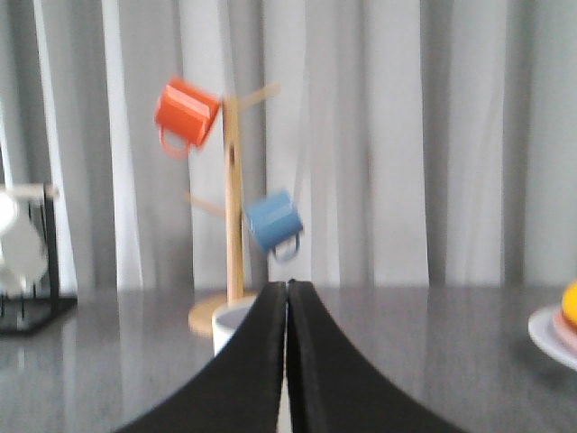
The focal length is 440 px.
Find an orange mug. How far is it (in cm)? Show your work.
Position in the image: (186, 113)
Edge pixels: (157, 108), (207, 133)
Apparent span = sqrt((207 - 157)**2 + (133 - 108)**2) = 56 px
Actual span ~ 7.5 cm
Depth = focal length * actual span / apparent span = 440 * 7.5 / 56 = 58.9 cm
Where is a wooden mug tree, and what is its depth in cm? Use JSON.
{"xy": [233, 207], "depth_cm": 60.3}
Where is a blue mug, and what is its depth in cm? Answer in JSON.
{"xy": [275, 225], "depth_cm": 58.6}
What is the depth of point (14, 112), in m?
0.77
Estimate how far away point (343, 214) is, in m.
0.77
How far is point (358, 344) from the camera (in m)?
0.53
